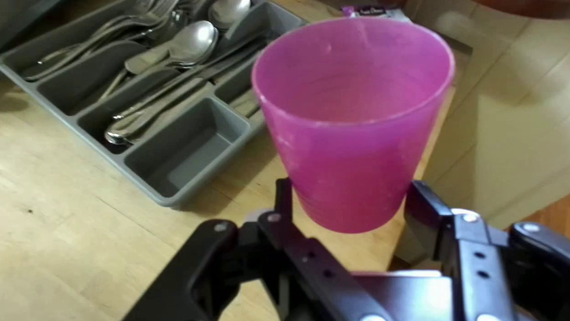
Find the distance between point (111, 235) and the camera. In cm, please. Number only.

30.8

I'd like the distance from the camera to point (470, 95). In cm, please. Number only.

67.8

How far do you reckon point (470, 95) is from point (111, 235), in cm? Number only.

68.2

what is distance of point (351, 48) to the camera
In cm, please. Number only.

14.9

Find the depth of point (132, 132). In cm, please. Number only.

31.7

